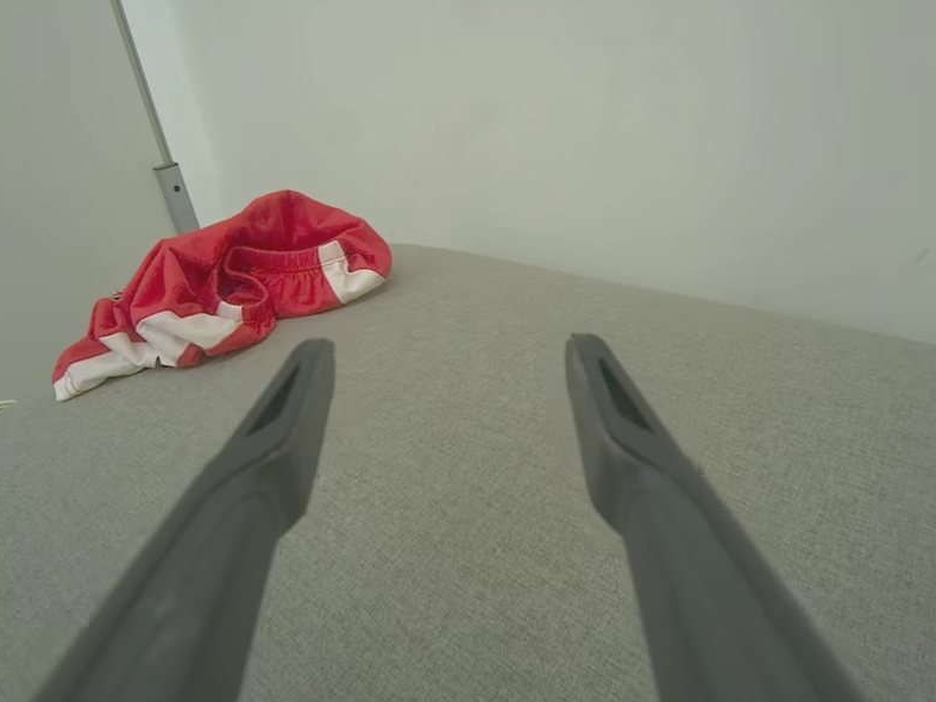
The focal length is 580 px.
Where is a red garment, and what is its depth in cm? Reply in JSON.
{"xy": [232, 289], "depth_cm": 45.9}
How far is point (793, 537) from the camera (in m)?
0.215
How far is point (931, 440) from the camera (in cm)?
25.4
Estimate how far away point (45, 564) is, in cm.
27.2
